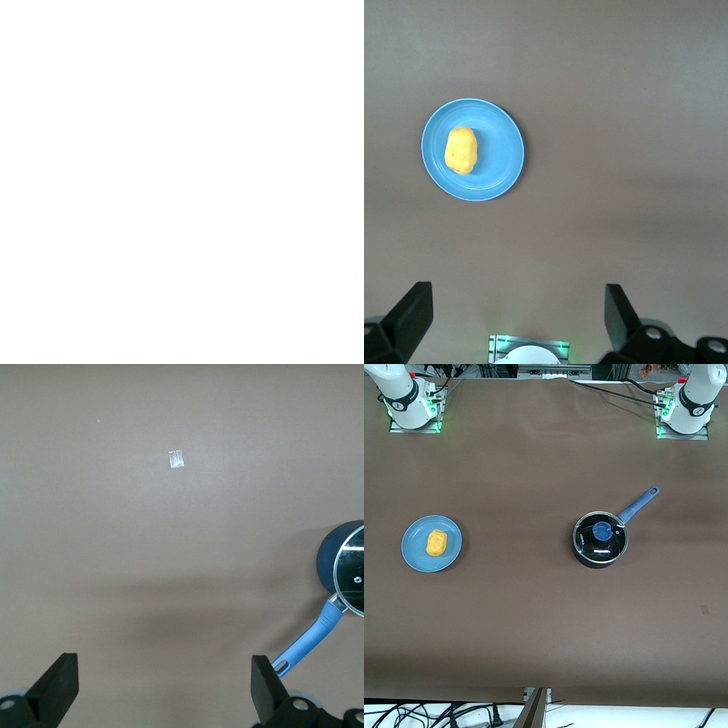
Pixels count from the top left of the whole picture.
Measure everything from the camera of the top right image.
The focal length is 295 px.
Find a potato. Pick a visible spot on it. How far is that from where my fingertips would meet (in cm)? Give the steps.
Where the fingertips would meet: at (521, 290), depth ≈ 16.4 cm
Potato: at (462, 150), depth ≈ 53.1 cm
Forward = object depth − fingertip depth = 53.1 − 16.4 = 36.7 cm
Right of the fingertips ≈ -13.2 cm
Down from the fingertips ≈ -11.9 cm
Distance = √(forward² + right² + down²) = √(36.7² + (-13.2)² + (-11.9)²) = 40.8 cm
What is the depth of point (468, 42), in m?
0.528
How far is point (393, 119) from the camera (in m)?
0.573
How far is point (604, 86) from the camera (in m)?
0.538
